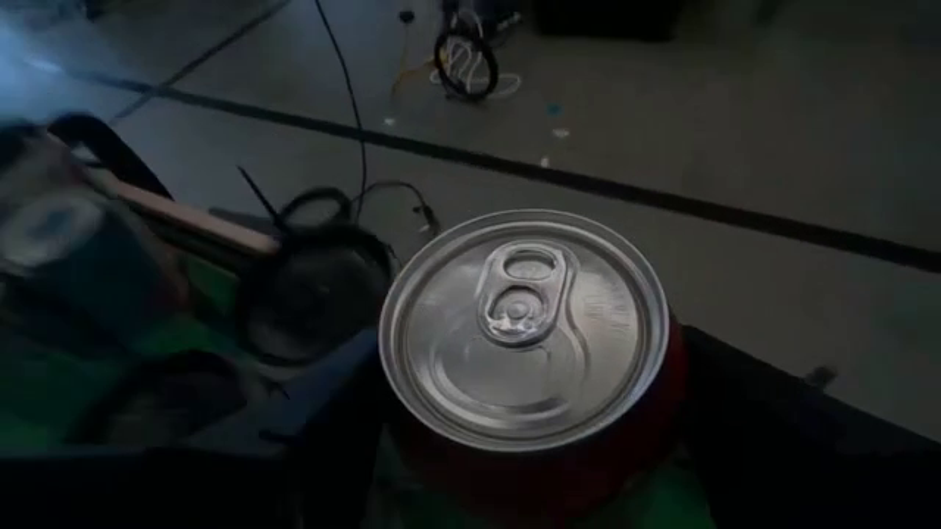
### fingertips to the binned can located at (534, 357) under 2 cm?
No

